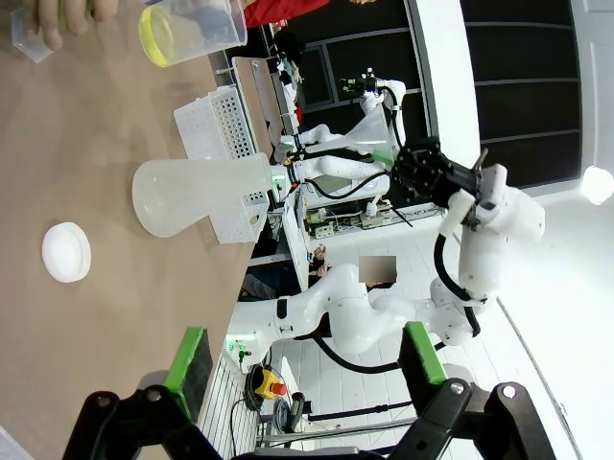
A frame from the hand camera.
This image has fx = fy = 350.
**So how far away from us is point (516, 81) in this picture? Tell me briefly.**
Point (516, 81) sits about 3.79 metres away.

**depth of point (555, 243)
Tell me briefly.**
About 3.64 metres from the camera.

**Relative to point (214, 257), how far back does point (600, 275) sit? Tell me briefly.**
2.34 metres behind.

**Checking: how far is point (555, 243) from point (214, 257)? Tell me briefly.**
Close to 4.53 metres.

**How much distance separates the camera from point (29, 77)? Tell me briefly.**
Looks like 0.22 metres.

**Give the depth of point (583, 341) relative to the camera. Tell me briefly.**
It's 2.42 metres away.

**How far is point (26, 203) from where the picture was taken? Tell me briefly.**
I'd say 0.22 metres.

